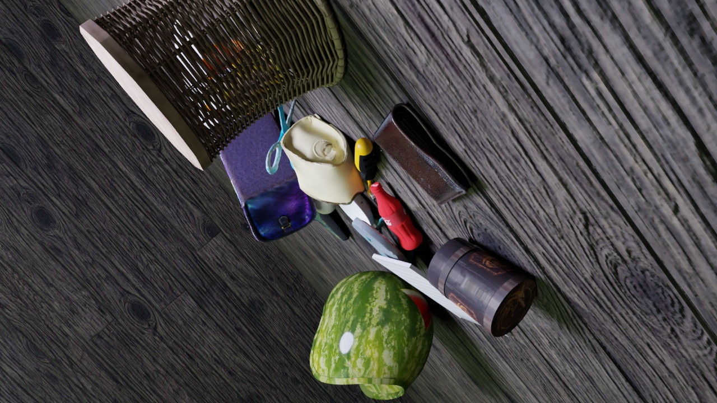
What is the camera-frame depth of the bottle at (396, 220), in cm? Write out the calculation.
Opposite edges: (372, 183), (416, 248)
Actual size across the line of sight ≈ 11.7 cm
Size in the image = sqrt((416 - 372)^2 + (248 - 183)^2) = 78 px
Focal length ≈ 510 px
Depth = focal length * actual size / size in the image = 510 * 11.7 / 78 = 76.5 cm
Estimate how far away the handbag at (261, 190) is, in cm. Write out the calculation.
Opposite edges: (244, 130), (290, 234)
Actual size across the line of sight ≈ 21.5 cm
Size in the image = sqrt((290 - 244)^2 + (234 - 130)^2) = 114 px
Depth = focal length * actual size / size in the image = 510 * 21.5 / 114 = 96.2 cm
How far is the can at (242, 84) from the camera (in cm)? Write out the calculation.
Opposite edges: (202, 75), (290, 75)
Actual size across the line of sight ≈ 12.9 cm
Size in the image = 290 - 202 = 88 px
Depth = focal length * actual size / size in the image = 510 * 12.9 / 88 = 74.8 cm
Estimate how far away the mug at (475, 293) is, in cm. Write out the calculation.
Opposite edges: (440, 247), (524, 316)
Actual size across the line of sight ≈ 13.7 cm
Size in the image = sqrt((524 - 440)^2 + (316 - 247)^2) = 109 px
Depth = focal length * actual size / size in the image = 510 * 13.7 / 109 = 64.1 cm
